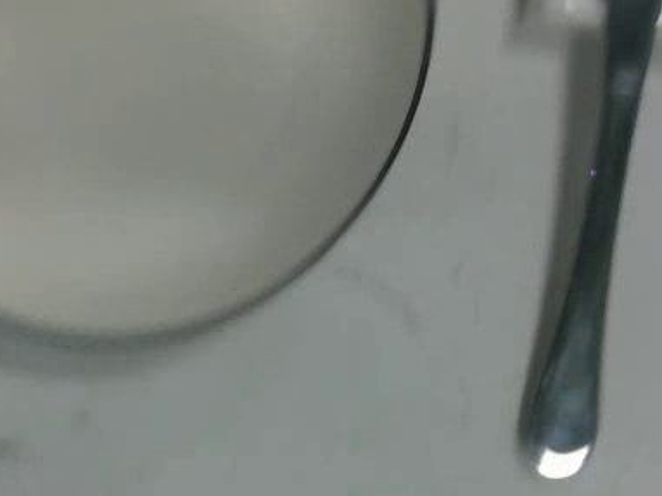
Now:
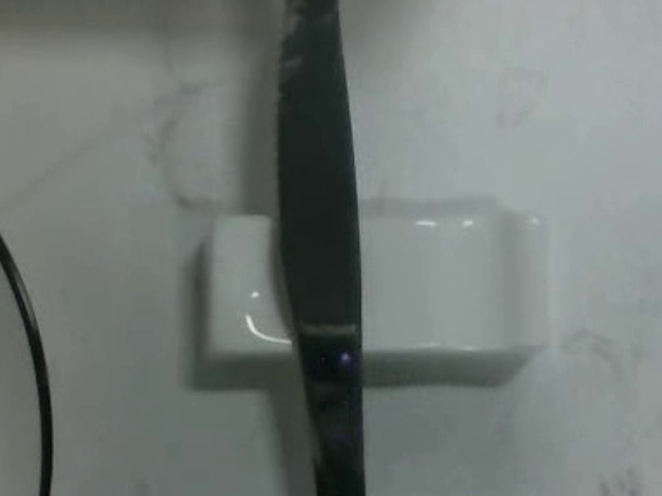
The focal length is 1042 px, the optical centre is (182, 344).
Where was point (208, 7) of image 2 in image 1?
out of view
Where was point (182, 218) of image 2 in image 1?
out of view
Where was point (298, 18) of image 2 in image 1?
out of view
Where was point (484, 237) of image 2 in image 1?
out of view
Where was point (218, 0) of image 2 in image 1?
out of view
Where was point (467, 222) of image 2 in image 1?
out of view
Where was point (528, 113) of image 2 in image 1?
out of view
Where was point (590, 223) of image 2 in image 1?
out of view
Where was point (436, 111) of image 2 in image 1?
out of view
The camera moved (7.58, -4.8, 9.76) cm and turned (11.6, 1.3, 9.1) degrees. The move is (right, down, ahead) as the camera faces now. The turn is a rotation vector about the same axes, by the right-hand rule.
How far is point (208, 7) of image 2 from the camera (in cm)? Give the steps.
Match in image 1: out of view, so can't triangulate
Estimated depth ≈ 24.4 cm
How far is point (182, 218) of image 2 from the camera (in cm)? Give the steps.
Match in image 1: out of view, so can't triangulate
Estimated depth ≈ 23.7 cm
